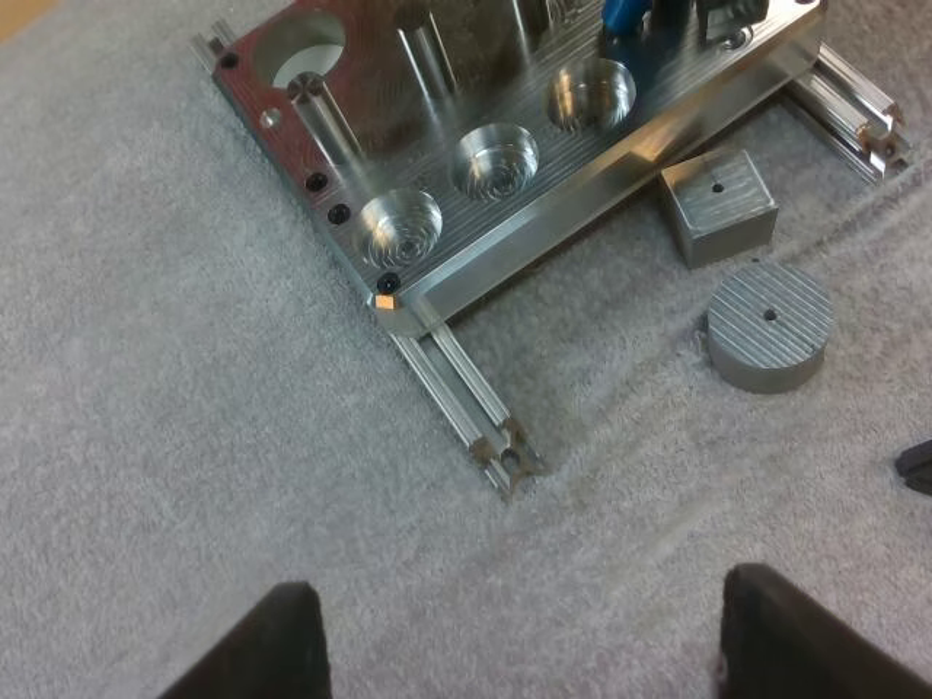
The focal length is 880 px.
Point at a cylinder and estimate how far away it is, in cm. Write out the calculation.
Pixel: (315, 105)
Endpoints: (298, 75), (346, 161)
Size in pixels = sqrt((346 - 298)^2 + (161 - 75)^2) = 98 px
Actual size: about 4.5 cm
Distance = focal length * actual size / size in pixels = 880 * 4.5 / 98 = 40.4 cm
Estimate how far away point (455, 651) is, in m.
0.373
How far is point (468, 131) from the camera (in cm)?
40.4
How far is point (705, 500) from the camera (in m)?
0.376
